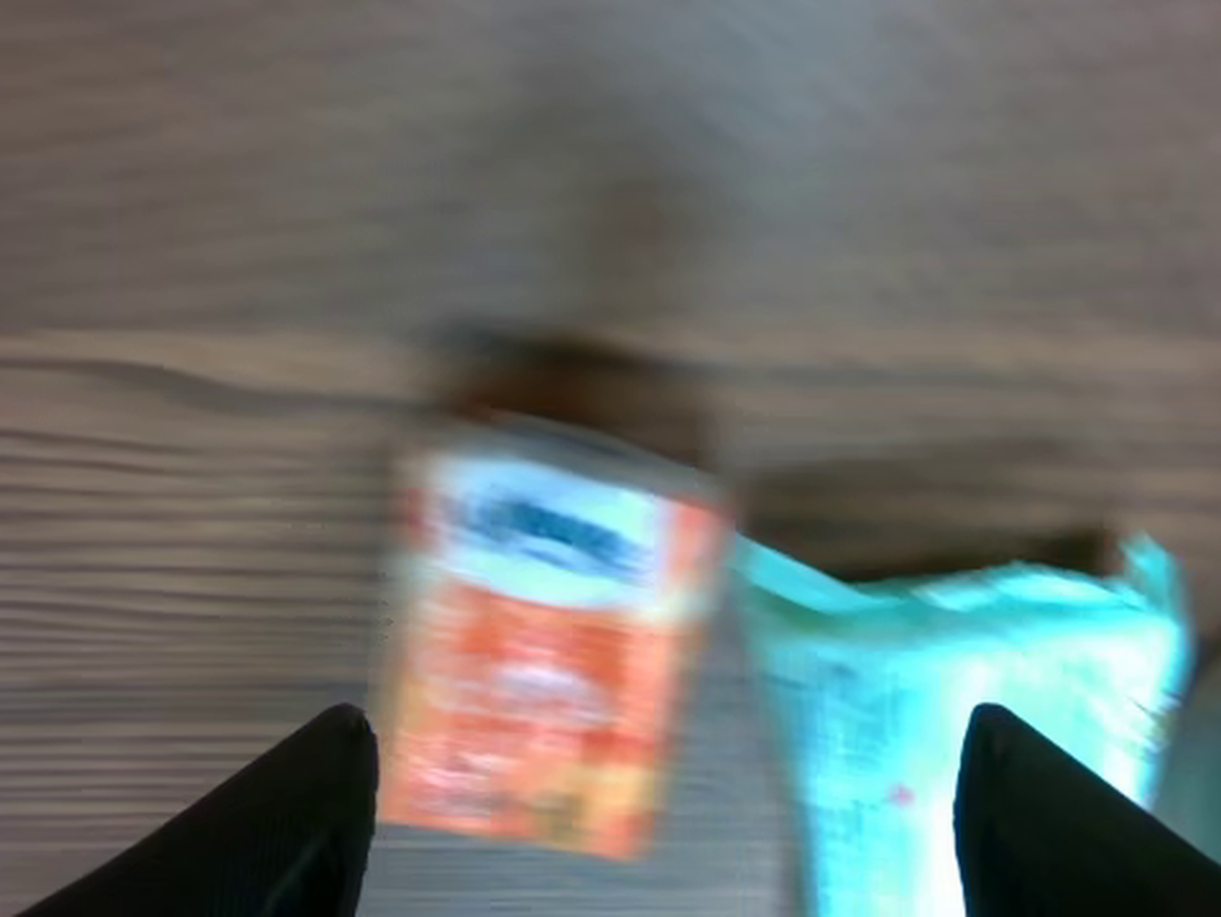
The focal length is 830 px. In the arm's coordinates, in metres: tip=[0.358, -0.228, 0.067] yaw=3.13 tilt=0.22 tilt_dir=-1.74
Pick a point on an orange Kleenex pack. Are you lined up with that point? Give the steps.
Orange Kleenex pack: pixel (570, 532)
Spot straight below the gripper: (641, 595)
Gap right in the image ≈ -0.012 m
Gap up in the image ≈ 0.012 m
Image right, in the arm's axes = (cos(yaw), sin(yaw)) = (cos(3.13), sin(3.13)) = (-1.000, 0.012)
Image up, in the arm's axes = (-sin(yaw), cos(yaw)) = (-0.012, -1.000)
Move = gap right × image right + gap up × image up = -0.012 × (-1.000, 0.012) + 0.012 × (-0.012, -1.000) = (0.012, -0.012) m
Goal = tip + move = (0.358, -0.228) + (0.012, -0.012) = (0.370, -0.240) m
Length of the move = √(0.012² + (-0.012)²) = 0.017 m
Lined up (within 0.02 m)? 0.017 < 0.02, so yes
